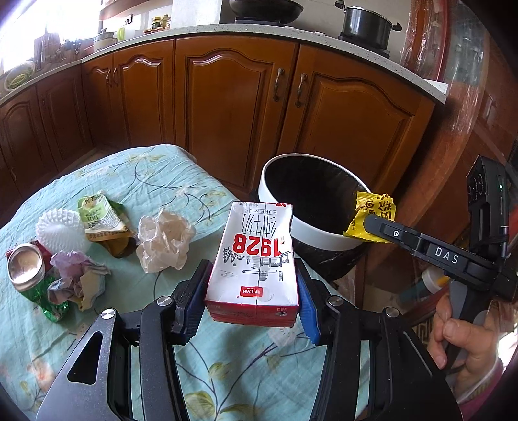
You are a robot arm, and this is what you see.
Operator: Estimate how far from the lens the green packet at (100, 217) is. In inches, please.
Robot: 7.7
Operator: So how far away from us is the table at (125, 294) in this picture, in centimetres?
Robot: 16.7
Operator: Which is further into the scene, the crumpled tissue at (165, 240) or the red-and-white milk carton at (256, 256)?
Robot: crumpled tissue
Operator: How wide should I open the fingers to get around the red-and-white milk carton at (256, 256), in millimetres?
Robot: 44
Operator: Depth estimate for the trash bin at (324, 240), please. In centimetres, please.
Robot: 22.9
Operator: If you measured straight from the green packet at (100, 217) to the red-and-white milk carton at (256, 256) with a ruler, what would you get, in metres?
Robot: 0.204
